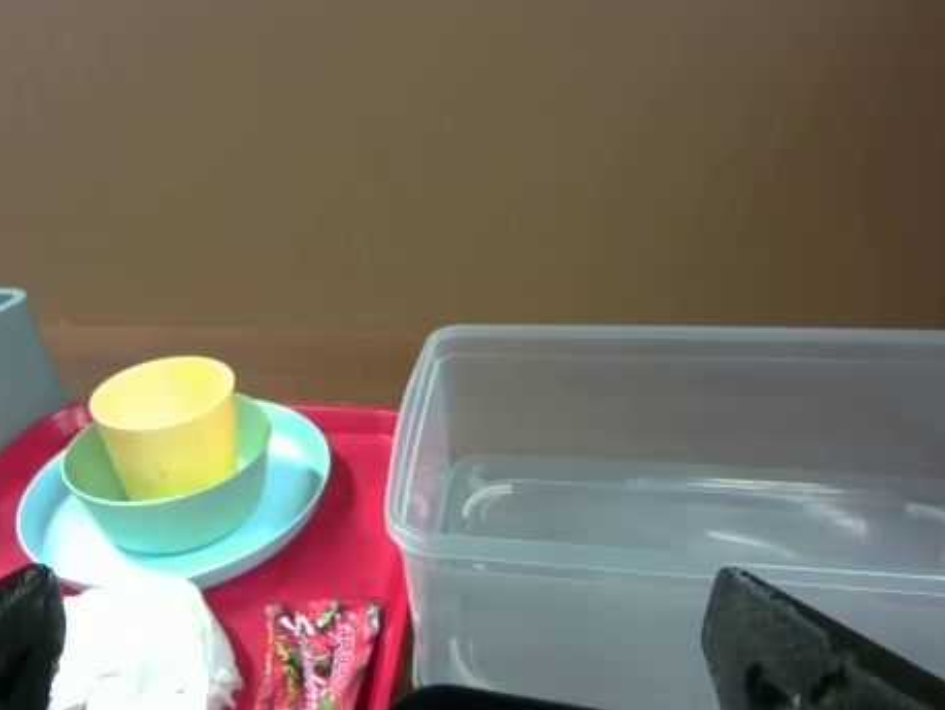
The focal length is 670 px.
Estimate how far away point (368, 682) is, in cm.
28.8
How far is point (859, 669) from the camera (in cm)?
6.6
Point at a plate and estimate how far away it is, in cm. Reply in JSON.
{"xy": [62, 539], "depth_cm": 38.2}
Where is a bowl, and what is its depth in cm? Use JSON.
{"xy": [176, 523], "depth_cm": 34.1}
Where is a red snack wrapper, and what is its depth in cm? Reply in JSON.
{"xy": [322, 632], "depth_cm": 30.8}
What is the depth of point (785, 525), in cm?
35.9
